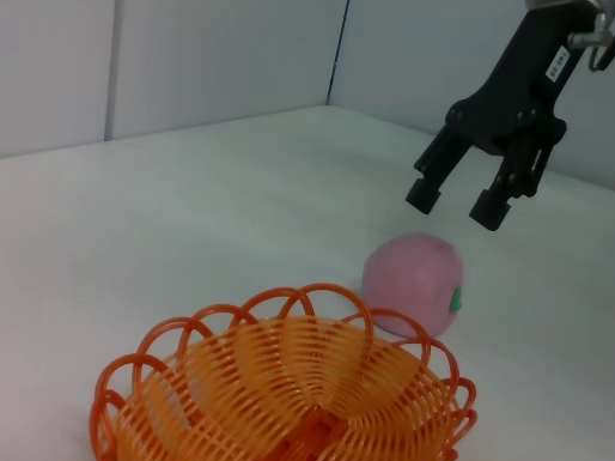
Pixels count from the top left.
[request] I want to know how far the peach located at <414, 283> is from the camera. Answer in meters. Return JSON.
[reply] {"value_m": 0.393}
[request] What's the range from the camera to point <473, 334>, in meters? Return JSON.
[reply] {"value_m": 0.423}
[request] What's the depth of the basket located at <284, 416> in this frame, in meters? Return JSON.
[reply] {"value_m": 0.303}
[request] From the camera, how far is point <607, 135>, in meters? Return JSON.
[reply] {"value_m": 0.801}
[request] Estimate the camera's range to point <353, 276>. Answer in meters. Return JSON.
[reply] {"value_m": 0.469}
